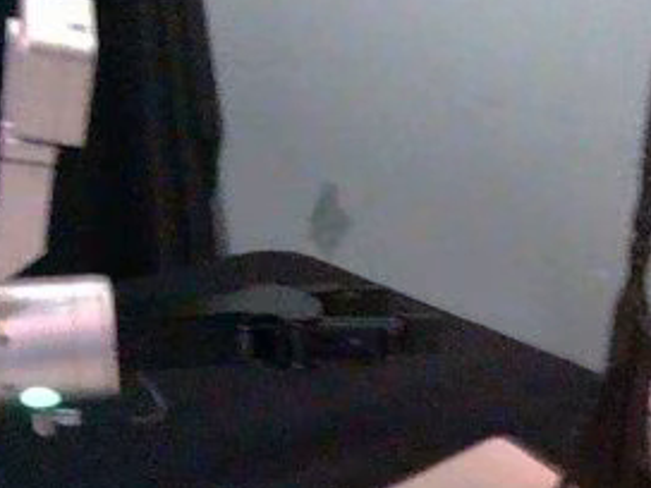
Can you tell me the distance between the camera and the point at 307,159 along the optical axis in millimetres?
956

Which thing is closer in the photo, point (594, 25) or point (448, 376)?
point (594, 25)

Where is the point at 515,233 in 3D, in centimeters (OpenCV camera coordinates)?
(15.0, -0.8, 74.0)

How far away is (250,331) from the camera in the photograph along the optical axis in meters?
0.429

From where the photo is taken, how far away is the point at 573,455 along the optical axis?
46.1 centimetres

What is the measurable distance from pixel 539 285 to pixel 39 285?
422 mm

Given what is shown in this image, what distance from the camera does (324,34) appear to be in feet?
2.921

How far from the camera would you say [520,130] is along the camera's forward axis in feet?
2.348

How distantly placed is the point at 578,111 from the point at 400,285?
0.269m

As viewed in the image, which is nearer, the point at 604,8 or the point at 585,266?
the point at 604,8

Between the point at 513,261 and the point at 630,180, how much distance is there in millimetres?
136

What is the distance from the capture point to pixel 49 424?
455 mm

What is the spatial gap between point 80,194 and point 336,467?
0.591 metres

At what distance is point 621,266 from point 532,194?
0.313 feet

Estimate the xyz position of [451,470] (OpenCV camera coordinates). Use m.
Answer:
(0.076, 0.137, 0.558)

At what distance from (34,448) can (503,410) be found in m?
0.309

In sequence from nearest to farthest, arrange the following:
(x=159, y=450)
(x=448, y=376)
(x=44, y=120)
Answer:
1. (x=44, y=120)
2. (x=159, y=450)
3. (x=448, y=376)

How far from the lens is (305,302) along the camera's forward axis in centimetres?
45.2

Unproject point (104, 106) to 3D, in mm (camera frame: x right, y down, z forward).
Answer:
(-231, -142, 1051)

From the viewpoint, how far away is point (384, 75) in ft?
2.741

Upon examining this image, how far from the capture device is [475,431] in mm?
604

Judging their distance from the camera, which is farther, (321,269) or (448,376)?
(321,269)

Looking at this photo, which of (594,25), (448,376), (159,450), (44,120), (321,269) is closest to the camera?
(44,120)
